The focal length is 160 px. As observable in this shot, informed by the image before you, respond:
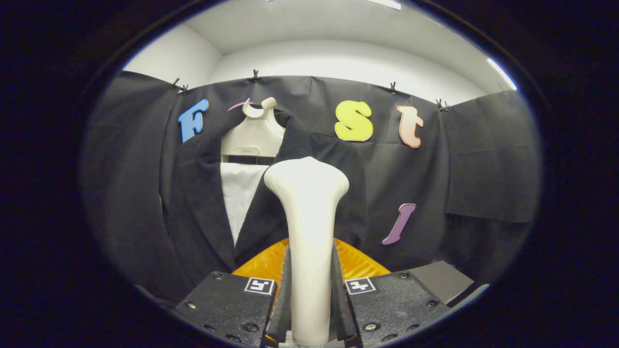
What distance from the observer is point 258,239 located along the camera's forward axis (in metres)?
0.212

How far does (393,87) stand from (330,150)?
825mm

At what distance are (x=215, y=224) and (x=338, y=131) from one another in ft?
2.040

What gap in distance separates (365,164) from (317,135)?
469 mm

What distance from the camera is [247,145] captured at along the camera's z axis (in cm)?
25.1

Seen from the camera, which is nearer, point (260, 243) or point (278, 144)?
point (260, 243)

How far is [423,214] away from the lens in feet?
2.420

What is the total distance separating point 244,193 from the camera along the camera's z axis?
228mm

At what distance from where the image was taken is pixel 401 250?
0.760 meters

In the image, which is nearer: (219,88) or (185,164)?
(185,164)

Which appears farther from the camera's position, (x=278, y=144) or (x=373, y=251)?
(x=373, y=251)

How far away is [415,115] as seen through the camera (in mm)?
667

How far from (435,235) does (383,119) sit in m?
0.835

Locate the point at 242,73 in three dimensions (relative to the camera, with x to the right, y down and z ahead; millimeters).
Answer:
(-432, -742, 663)

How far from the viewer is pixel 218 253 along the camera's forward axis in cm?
19.7

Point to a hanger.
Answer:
(254, 130)

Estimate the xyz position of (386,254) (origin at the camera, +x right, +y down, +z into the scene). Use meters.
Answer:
(0.422, 0.492, 0.752)

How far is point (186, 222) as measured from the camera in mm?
205
